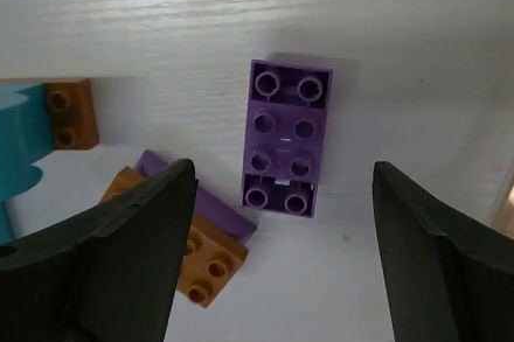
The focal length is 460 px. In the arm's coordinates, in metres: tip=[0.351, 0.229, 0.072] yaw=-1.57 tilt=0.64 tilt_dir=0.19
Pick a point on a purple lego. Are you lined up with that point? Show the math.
Purple lego: pixel (287, 95)
Where the gripper would land if lowered vertically: (297, 141)
Error right in the picture ≈ -0.003 m
Error up in the picture ≈ 0.018 m
Picture right, in the arm's axes = (cos(yaw), sin(yaw)) = (cos(-1.57), sin(-1.57)) = (0.001, -1.000)
Picture up, in the arm's axes = (-sin(yaw), cos(yaw)) = (1.000, 0.001)
Move = error right × picture right + error up × picture up = -0.003 × (0.001, -1.000) + 0.018 × (1.000, 0.001) = (0.018, 0.003) m
Target = tip + move = (0.351, 0.229) + (0.018, 0.003) = (0.369, 0.232) m
Distance to move = √(0.018² + 0.003²) = 0.018 m
Lined up (within 0.02 m)? 0.018 < 0.02, so yes
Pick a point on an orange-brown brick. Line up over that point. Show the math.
Orange-brown brick: pixel (213, 258)
Where the gripper would land if lowered vertically: (297, 141)
Error right in the picture ≈ -0.033 m
Error up in the picture ≈ -0.049 m
Picture right, in the arm's axes = (cos(yaw), sin(yaw)) = (cos(-1.57), sin(-1.57)) = (0.001, -1.000)
Picture up, in the arm's axes = (-sin(yaw), cos(yaw)) = (1.000, 0.001)
Move = error right × picture right + error up × picture up = -0.033 × (0.001, -1.000) + (-0.049) × (1.000, 0.001) = (-0.049, 0.033) m
Target = tip + move = (0.351, 0.229) + (-0.049, 0.033) = (0.302, 0.262) m
Distance to move = √((-0.049)² + 0.033²) = 0.059 m
Lined up to begin with (within 0.02 m)? 0.059 ≥ 0.02, so no
